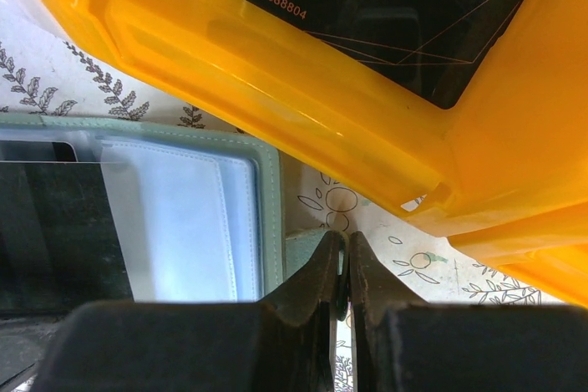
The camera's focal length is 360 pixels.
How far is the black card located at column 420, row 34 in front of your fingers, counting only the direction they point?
roughly 31 mm
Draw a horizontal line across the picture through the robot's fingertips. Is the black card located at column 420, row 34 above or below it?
above
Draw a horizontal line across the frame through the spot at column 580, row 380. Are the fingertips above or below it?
above
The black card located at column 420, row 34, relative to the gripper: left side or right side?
right
